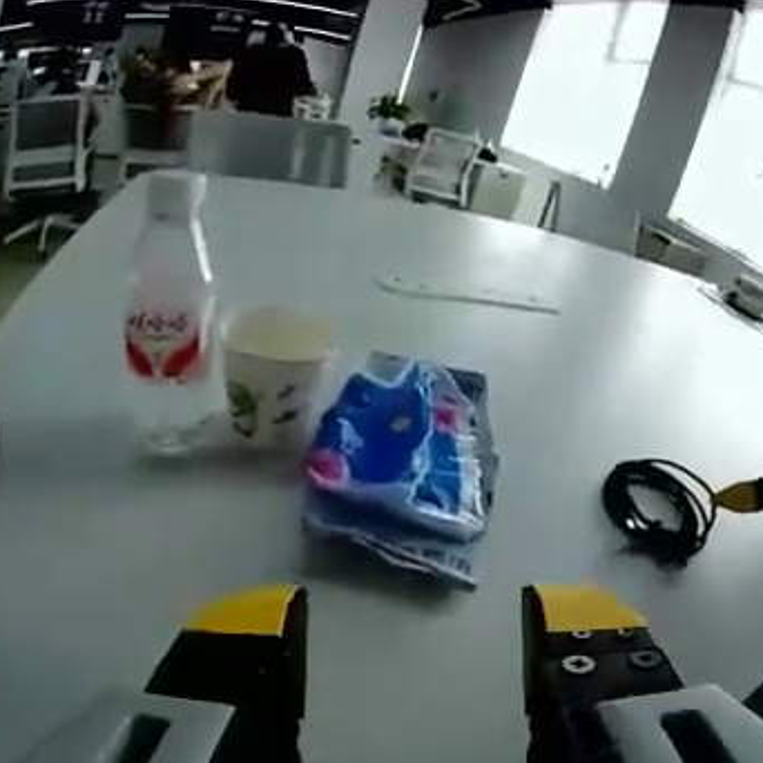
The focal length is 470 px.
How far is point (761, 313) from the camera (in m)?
1.409
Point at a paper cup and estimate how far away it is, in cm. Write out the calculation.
Position in the image: (275, 333)
Edges: (276, 308), (276, 447)
Apparent span = 447 - 308 = 139 px
Physical span ≈ 9.1 cm
Depth = focal length · physical span / apparent span = 470 · 9.1 / 139 = 30.8 cm
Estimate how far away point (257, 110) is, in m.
2.267
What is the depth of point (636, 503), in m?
0.357
